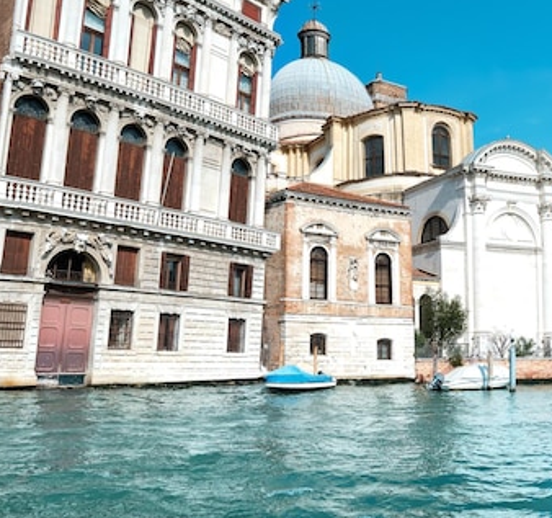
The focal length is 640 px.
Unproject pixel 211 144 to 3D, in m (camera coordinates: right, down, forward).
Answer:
(-2.11, -3.76, 20.92)

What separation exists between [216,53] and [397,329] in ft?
41.2

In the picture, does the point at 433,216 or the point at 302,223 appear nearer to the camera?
the point at 302,223

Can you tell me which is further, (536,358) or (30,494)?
(536,358)

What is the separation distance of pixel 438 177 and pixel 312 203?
10.7 m

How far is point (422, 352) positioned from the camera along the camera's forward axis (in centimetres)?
2797

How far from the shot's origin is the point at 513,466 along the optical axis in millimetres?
9414

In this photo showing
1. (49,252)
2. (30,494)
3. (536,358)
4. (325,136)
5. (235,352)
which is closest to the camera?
(30,494)

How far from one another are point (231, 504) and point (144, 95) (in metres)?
14.7

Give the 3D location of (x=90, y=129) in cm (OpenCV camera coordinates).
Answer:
(-533, -373, 1840)

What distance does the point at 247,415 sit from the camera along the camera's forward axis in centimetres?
1390

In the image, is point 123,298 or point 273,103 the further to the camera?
point 273,103

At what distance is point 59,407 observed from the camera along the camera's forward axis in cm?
1353

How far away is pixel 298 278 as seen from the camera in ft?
77.7

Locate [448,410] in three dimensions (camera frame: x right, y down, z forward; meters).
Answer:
(4.42, 3.86, 16.78)

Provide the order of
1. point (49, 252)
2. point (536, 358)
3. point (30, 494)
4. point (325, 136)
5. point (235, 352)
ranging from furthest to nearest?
1. point (325, 136)
2. point (536, 358)
3. point (235, 352)
4. point (49, 252)
5. point (30, 494)

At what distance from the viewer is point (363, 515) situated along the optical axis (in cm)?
650

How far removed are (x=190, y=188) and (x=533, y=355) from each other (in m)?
19.6

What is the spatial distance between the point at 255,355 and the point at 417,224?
15786 mm

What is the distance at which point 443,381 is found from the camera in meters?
23.5

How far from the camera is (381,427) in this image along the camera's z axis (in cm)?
1295

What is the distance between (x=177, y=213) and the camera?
19.6m

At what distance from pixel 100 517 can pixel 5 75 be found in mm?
14127
